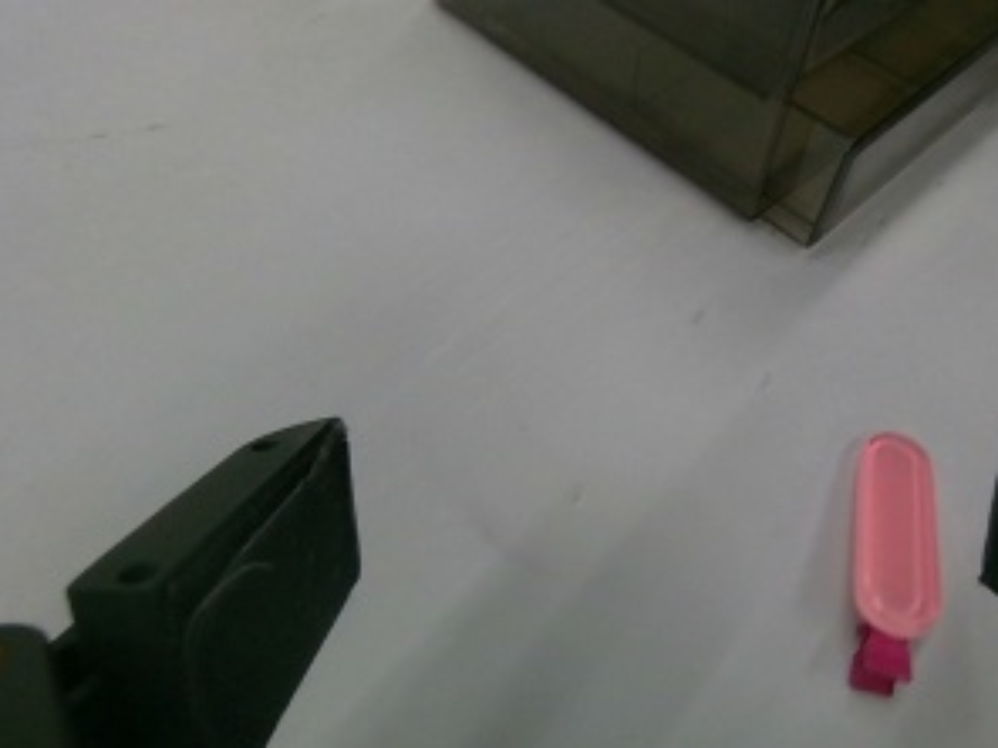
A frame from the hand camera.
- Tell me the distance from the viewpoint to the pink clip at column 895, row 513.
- 14.4 cm
